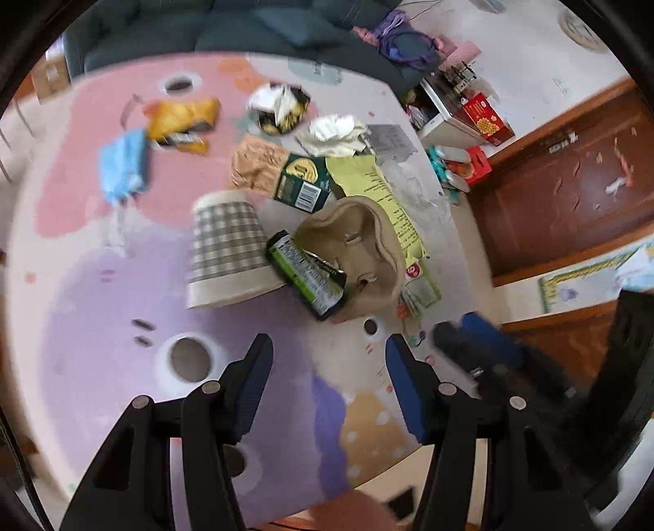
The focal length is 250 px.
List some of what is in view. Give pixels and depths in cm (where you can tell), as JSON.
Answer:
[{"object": "checked paper cup", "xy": [227, 249], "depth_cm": 18.2}, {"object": "green wrapper", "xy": [307, 278], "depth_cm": 20.0}, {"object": "cartoon cloth", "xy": [102, 327]}, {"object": "orange wrapper", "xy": [184, 123], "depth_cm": 21.1}, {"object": "yellow-green bag", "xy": [376, 192], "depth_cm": 26.8}, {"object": "brown paper tray", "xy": [360, 253], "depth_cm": 24.6}]

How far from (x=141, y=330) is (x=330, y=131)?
0.952 ft

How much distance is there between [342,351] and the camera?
24.6 cm

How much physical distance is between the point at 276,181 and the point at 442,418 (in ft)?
0.774

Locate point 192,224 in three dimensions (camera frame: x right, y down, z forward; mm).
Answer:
(-127, -49, 211)

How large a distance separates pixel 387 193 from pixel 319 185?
3.55 inches

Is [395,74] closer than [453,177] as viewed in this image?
Yes

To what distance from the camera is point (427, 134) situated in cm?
130.3

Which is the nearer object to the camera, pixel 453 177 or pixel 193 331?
pixel 193 331

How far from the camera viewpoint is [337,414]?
0.745ft

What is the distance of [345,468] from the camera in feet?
0.701

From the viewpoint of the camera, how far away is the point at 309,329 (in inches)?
9.36

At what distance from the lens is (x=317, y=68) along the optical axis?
0.354 metres

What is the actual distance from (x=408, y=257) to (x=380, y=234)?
0.242ft

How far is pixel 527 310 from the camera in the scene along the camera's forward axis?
4.484 ft

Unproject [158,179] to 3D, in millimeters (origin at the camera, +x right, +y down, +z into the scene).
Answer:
(-172, -99, 202)

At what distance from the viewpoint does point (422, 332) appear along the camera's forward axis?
0.299 m

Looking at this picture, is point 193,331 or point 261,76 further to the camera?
point 261,76
